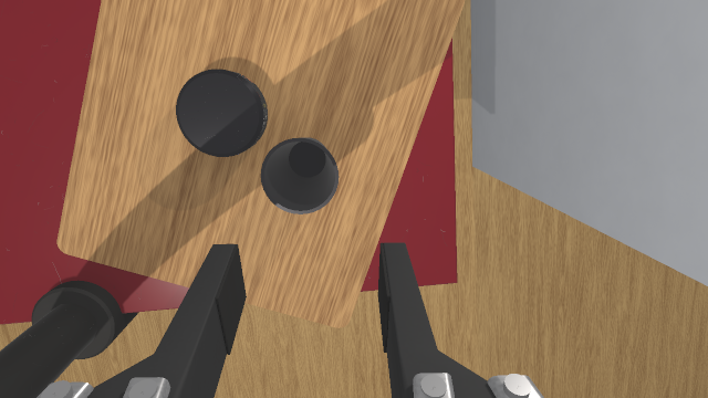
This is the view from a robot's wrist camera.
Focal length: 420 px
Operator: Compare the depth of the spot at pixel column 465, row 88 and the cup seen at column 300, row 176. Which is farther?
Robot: the spot at pixel column 465, row 88
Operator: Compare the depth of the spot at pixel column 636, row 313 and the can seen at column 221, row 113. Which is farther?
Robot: the spot at pixel column 636, row 313
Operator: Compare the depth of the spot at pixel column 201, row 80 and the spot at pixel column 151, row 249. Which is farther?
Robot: the spot at pixel column 151, row 249
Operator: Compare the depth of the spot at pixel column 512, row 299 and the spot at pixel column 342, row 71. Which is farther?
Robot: the spot at pixel column 512, row 299
